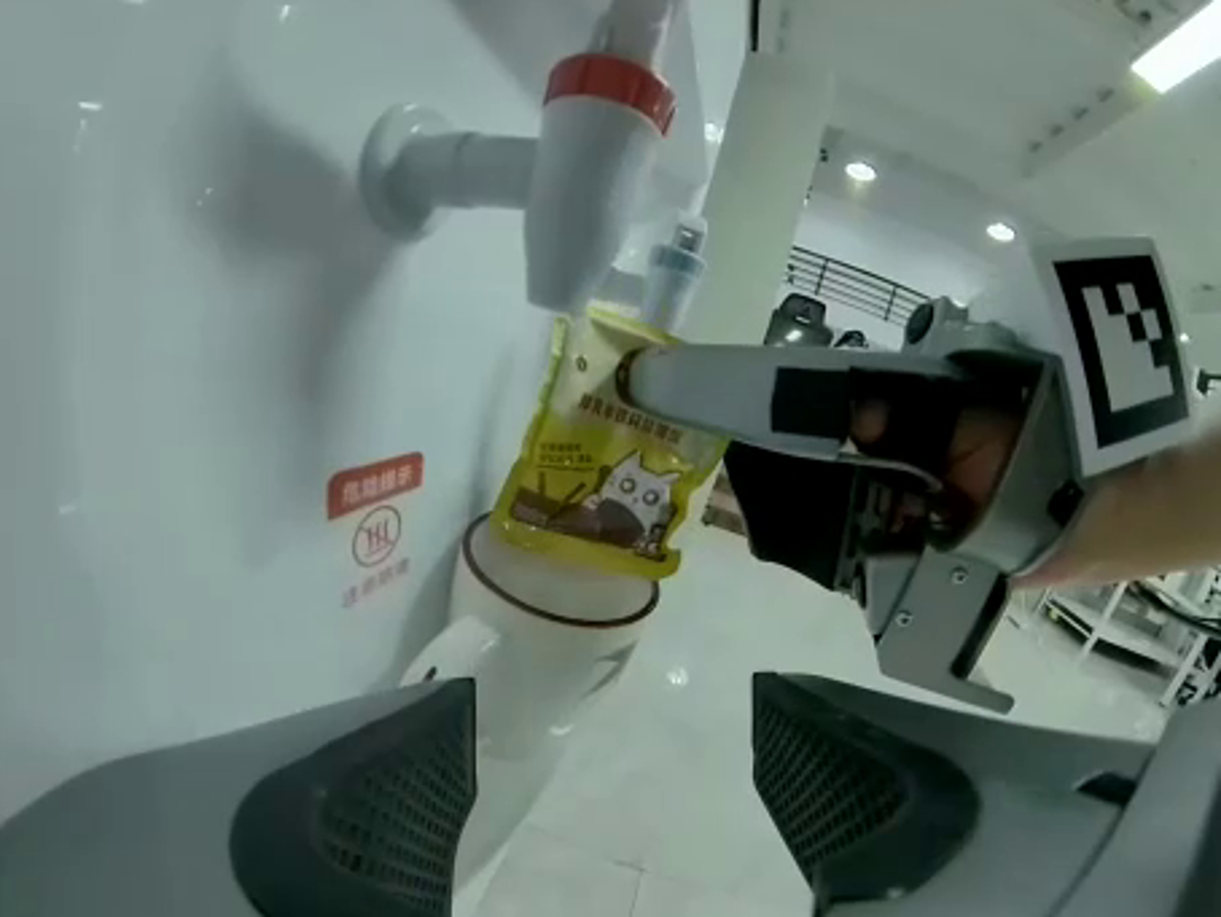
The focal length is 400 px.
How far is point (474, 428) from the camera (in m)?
0.146
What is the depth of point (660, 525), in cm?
15.7
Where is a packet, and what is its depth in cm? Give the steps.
Position in the image: (603, 482)
Edges: (533, 419), (707, 474)
Size in the image = √((707 - 533)² + (474 - 419)²) = 182 px
Actual size ≈ 6.9 cm
Distance from the camera = focal length · actual size / size in the image = 400 · 6.9 / 182 = 15.2 cm
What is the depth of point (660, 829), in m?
0.566
